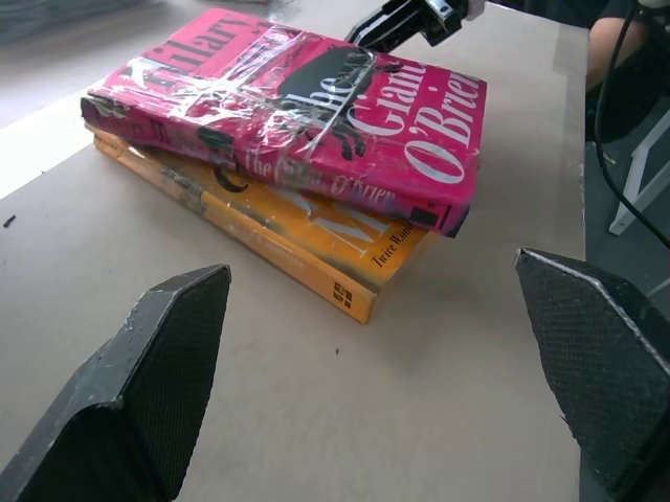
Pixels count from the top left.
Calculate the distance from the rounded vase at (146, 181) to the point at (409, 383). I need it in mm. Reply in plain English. I can't find the rounded vase in this picture.
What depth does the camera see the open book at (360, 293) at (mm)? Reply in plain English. This image doesn't seem to have an open book in it.
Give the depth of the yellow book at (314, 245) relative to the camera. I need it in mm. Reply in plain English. Roughly 223 millimetres.
